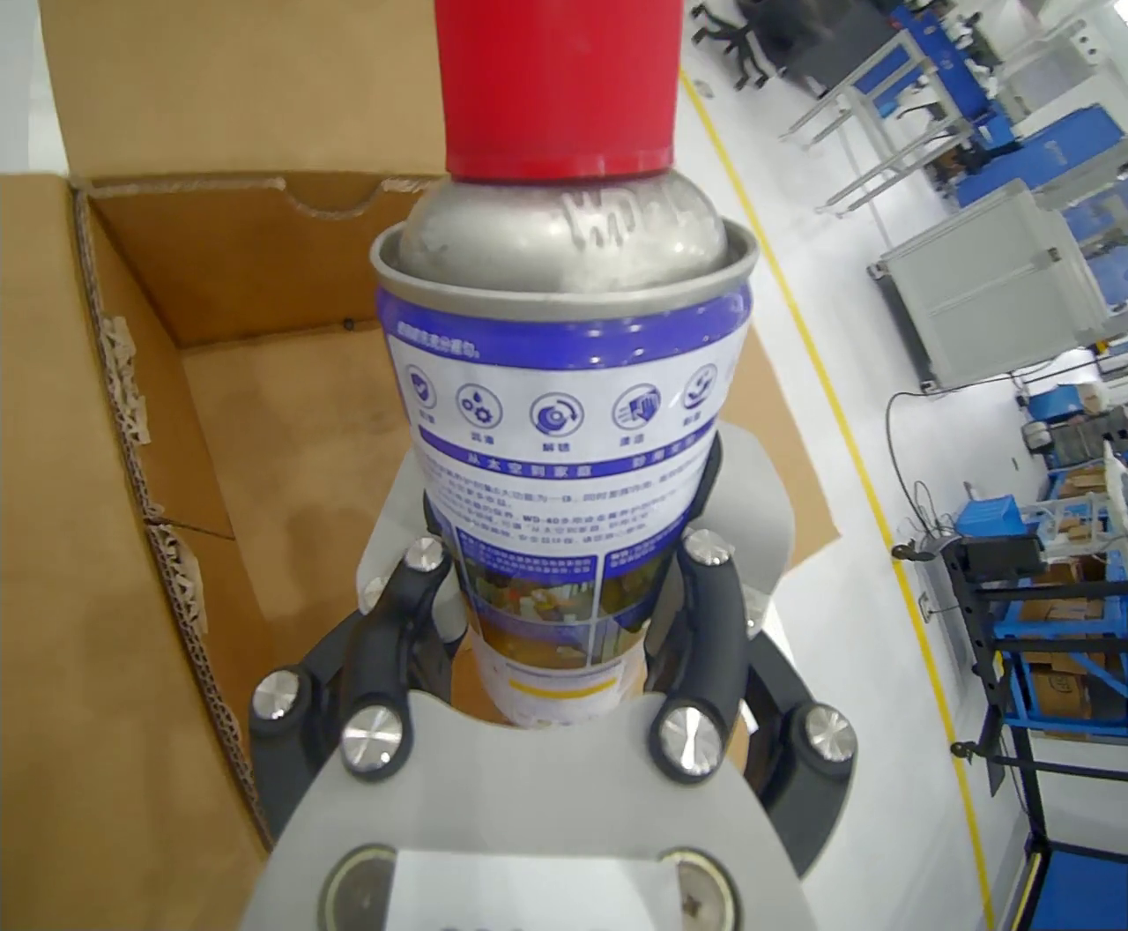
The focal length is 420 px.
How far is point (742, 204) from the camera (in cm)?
211.6
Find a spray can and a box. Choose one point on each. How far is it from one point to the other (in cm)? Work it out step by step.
Spray can: at (566, 299), depth ≈ 5.3 cm
Box: at (143, 398), depth ≈ 17.0 cm
Difference in the image plane ≈ 16.8 cm
Depth difference = 17.0 − 5.3 = 11.7 cm
Straight-line distance = √(difference in the image plane² + depth difference²) = √(16.8² + 11.7²) = 20.5 cm
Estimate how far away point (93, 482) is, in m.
0.144
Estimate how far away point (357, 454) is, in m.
0.334
